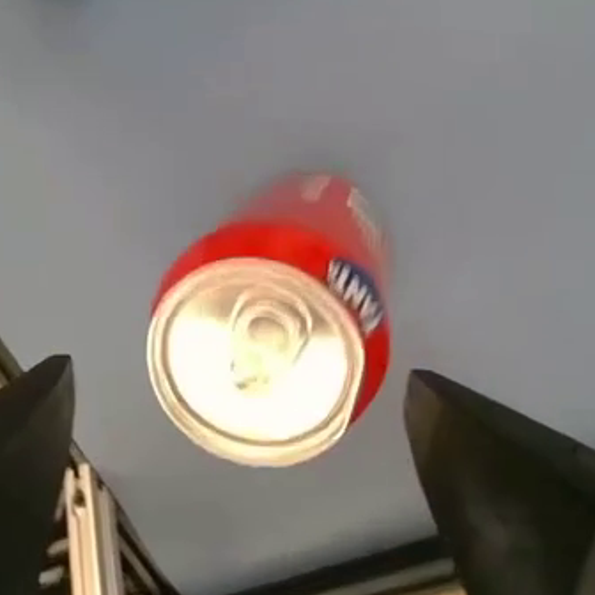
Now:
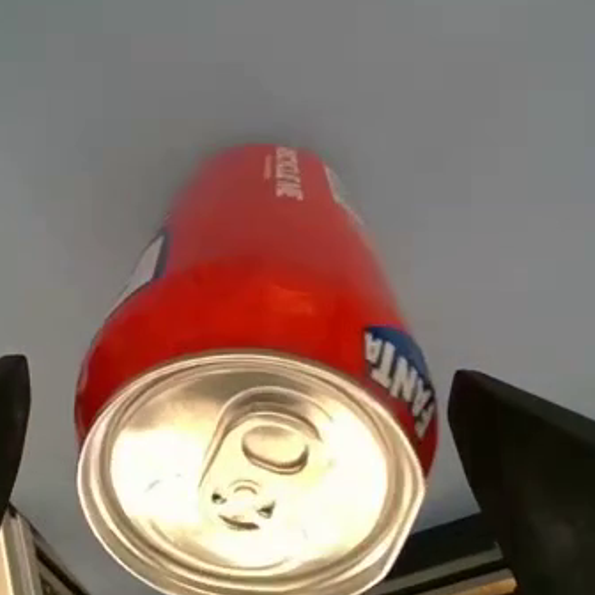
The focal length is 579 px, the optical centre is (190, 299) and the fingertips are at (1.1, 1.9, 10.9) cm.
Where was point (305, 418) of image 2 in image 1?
[288, 312]
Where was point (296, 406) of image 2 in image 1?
[282, 303]
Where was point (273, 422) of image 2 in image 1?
[268, 314]
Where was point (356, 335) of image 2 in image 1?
[325, 261]
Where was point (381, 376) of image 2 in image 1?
[338, 284]
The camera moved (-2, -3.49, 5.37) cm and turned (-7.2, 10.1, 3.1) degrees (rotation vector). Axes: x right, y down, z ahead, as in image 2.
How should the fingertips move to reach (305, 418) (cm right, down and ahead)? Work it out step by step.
Match in image 1: (288, 312)
Lens distortion: small
Without the rotation = (288, 312) rotated by (7.2, -10.1, -3.1) degrees = (184, 237)
Parallax in y = 237 − 418 = -181 px
Pixels from centre = 237 − 299 = -62 px
Depth = (focal length × move down − pixels from centre × move ahead) ÷ parallax = (579 × (-3.49) − (-62) × 5.37) ÷ (-181) = (-2020.71 − (-332.94)) ÷ (-181) = -1687.77 ÷ (-181) = 9.3 cm
Right of the camera = (x − centre x) × depth ÷ focal length = (305 − 190) × 9.3 ÷ 579 = 1.8 cm
Down from the camera = (y − centre y) × depth ÷ focal length = (418 − 299) × 9.3 ÷ 579 = 1.9 cm
Offset = (right, down, depth) − fingertips = (1.8, 1.9, 9.3) − (1.1, 1.9, 10.9) = (0.7, 0.0, -1.6) cm
If I closed now, would that point be between the fingertips? yes
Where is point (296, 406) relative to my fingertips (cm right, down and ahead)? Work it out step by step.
Match in image 1: (282, 303)
Lens distortion: small
Without the rotation = (282, 303) rotated by (7.2, -10.1, -3.1) degrees = (177, 228)
Parallax in y = 228 − 406 = -178 px
Pixels from centre = 228 − 299 = -71 px
Depth = (focal length × move down − pixels from centre × move ahead) ÷ parallax = (579 × (-3.49) − (-71) × 5.37) ÷ (-178) = (-2020.71 − (-381.27)) ÷ (-178) = -1639.44 ÷ (-178) = 9.2 cm
Right of the camera = (x − centre x) × depth ÷ focal length = (296 − 190) × 9.2 ÷ 579 = 1.7 cm
Down from the camera = (y − centre y) × depth ÷ focal length = (406 − 299) × 9.2 ÷ 579 = 1.7 cm
Offset = (right, down, depth) − fingertips = (1.7, 1.7, 9.2) − (1.1, 1.9, 10.9) = (0.6, -0.2, -1.7) cm
If I closed now, would that point be between the fingertips? yes
